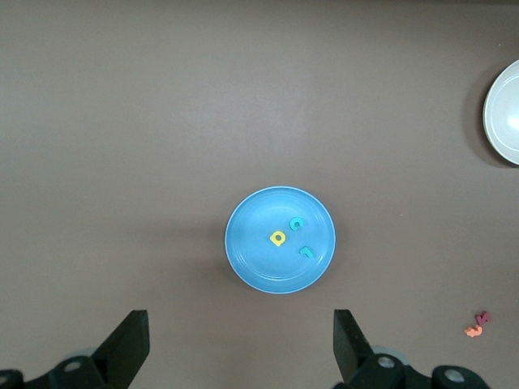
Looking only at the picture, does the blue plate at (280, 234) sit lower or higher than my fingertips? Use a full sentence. The blue plate at (280, 234) is higher in the picture.
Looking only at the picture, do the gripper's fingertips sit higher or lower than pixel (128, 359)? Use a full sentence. In the picture, the gripper's fingertips appear higher than pixel (128, 359).
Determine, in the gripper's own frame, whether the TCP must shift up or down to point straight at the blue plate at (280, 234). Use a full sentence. In the gripper frame, the vertical direction toward the blue plate at (280, 234) is down.
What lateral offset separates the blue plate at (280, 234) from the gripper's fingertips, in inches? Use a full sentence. Compared with the fingertips, the blue plate at (280, 234) sits off to the side by 1.7 in to the right.
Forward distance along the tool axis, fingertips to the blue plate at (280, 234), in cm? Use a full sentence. The forward distance from the fingertips along the approach axis to the blue plate at (280, 234) is 41.0 cm.
